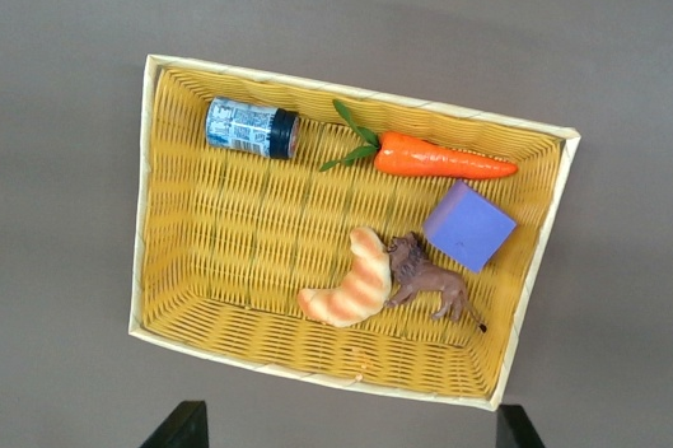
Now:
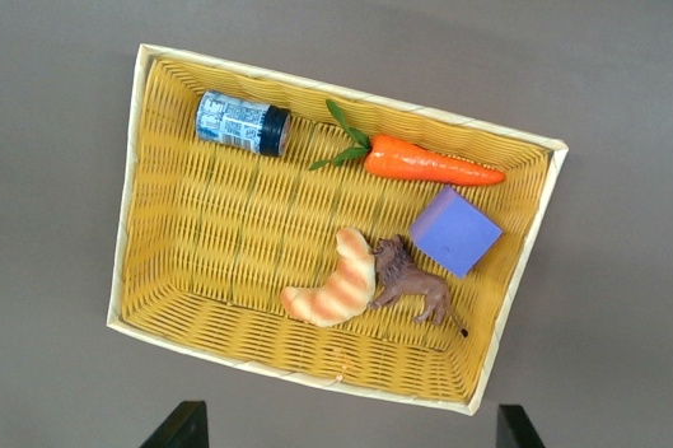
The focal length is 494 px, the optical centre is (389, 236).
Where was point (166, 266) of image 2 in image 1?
[183, 273]
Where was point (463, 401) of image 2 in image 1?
[485, 397]
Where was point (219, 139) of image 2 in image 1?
[229, 144]
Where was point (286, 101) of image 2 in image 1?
[294, 103]
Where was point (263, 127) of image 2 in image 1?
[272, 131]
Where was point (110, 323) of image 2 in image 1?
[131, 331]
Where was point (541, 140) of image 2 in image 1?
[552, 129]
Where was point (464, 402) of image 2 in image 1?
[486, 398]
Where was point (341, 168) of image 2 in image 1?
[352, 168]
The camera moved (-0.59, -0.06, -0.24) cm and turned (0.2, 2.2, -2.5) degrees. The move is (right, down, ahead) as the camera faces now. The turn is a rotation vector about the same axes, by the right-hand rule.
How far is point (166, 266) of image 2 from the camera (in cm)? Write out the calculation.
Match in image 1: (183, 273)
Lens distortion: small
Without the rotation = (183, 273) rotated by (-0.2, -2.2, 2.5) degrees = (159, 266)
Shift in x = 159 - 166 = -7 px, too small to triangulate
Estimated depth ~ 53.0 cm
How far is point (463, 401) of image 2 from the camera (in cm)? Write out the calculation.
Match in image 1: (485, 397)
Lens distortion: small
Without the rotation = (485, 397) rotated by (-0.2, -2.2, 2.5) degrees = (458, 401)
Shift in x = 458 - 463 = -5 px, too small to triangulate
Estimated depth ~ 50.1 cm
